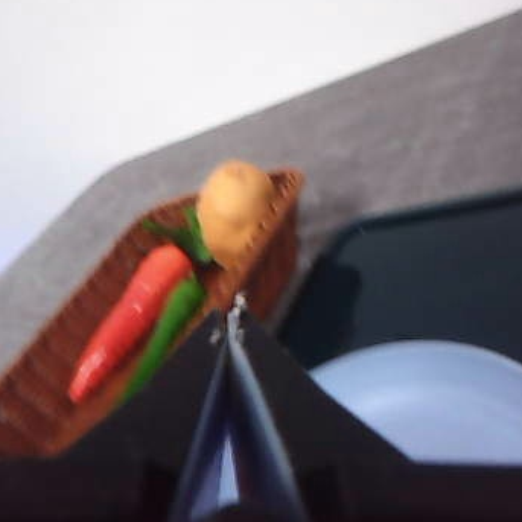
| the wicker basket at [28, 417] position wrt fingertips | 145 millimeters left, 258 millimeters down, 302 millimeters forward |
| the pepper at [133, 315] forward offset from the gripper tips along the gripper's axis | 355 millimeters |
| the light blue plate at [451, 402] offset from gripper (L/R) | 108 millimeters right |
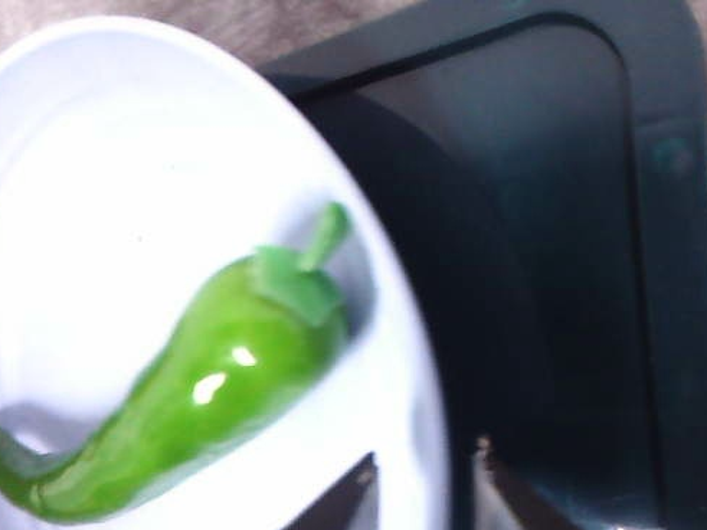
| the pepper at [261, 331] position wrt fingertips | 33 millimeters left, 29 millimeters up, 13 millimeters forward |
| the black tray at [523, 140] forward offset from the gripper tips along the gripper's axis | 30 millimeters |
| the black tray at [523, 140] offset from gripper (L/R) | 18 millimeters right |
